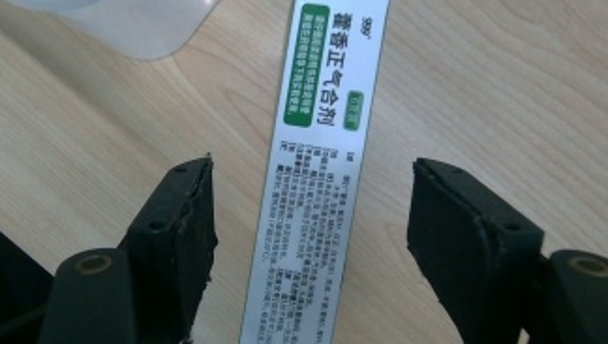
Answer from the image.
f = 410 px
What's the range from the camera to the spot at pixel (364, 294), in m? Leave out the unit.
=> 0.218
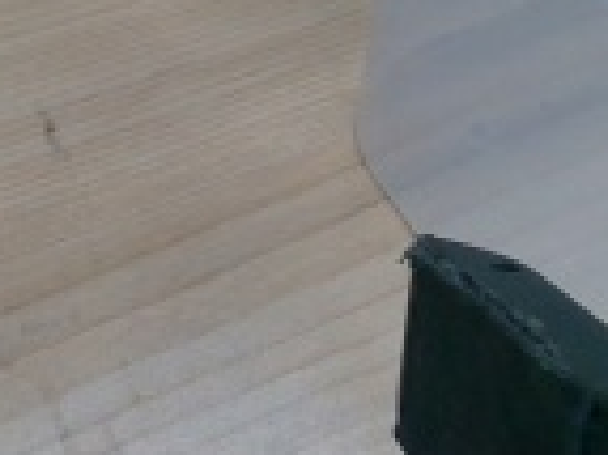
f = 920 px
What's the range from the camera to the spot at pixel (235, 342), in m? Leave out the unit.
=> 0.190
